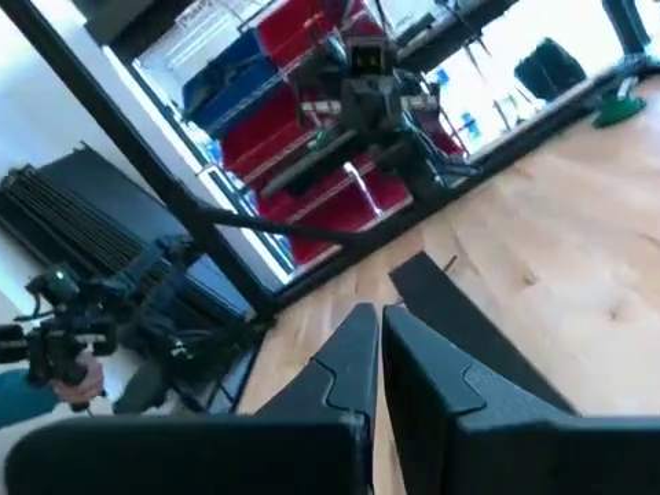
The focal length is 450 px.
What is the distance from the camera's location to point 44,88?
2863mm

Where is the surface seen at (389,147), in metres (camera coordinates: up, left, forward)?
(0.160, -0.096, 0.716)

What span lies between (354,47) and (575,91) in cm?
41.3

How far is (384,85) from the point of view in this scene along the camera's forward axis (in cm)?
54.2

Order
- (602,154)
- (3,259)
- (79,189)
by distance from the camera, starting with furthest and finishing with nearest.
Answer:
(79,189) → (3,259) → (602,154)

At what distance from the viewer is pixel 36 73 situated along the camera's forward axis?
9.267ft

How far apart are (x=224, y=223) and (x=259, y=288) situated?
0.134m

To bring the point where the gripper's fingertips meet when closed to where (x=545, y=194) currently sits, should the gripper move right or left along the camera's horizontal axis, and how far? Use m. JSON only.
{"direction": "right", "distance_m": 0.257}

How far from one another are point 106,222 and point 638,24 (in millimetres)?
2950

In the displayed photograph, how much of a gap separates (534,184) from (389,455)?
1.385 ft

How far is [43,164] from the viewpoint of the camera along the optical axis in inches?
114.08

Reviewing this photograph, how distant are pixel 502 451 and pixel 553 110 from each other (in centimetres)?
81.4

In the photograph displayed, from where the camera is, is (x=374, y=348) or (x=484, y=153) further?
(x=484, y=153)

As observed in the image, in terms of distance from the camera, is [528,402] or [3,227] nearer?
[528,402]

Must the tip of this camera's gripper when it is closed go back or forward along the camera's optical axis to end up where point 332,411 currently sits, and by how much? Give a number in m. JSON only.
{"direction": "back", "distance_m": 0.051}

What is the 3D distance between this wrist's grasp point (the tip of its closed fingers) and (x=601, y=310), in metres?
0.301

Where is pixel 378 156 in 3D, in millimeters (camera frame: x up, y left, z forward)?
(148, -80, 723)

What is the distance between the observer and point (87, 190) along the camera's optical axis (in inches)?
117.77

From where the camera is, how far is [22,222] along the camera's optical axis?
2.669m

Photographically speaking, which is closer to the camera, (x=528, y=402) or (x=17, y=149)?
(x=528, y=402)

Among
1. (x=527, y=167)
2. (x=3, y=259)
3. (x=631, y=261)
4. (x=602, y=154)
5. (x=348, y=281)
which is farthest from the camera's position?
(x=3, y=259)

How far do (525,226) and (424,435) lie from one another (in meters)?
0.495

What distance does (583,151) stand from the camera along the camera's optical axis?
58.7cm

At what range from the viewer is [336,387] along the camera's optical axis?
6.5cm

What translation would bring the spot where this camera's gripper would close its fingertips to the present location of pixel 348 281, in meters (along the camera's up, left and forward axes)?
(-0.038, -0.019, 0.639)

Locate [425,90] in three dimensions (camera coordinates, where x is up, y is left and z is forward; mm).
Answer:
(202, -123, 570)

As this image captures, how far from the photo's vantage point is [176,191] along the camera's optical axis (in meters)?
0.754
